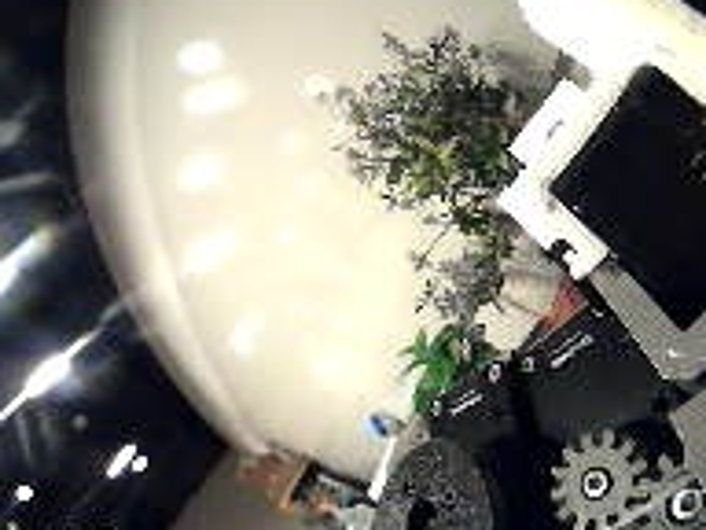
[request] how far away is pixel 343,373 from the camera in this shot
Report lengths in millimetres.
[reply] Pixel 343,373 sits about 1030 mm away.
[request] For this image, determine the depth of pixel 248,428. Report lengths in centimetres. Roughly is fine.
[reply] I'd say 271 cm.
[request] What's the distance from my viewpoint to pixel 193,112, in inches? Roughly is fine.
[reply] Its depth is about 28 in.
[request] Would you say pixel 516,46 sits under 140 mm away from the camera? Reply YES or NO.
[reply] NO
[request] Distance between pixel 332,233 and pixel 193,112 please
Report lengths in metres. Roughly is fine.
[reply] Estimated: 0.59 m.
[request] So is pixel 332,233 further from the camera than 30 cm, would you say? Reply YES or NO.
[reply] YES
